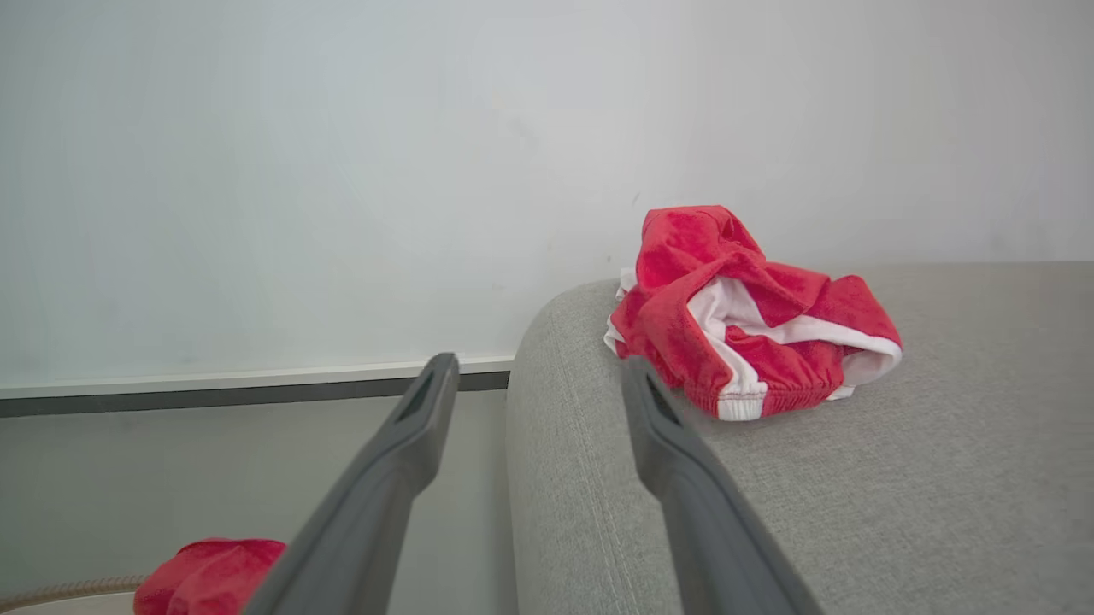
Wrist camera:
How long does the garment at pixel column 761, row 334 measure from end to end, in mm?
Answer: 138mm
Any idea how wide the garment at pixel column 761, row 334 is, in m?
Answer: 0.092m
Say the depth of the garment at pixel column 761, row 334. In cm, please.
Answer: 22.8cm
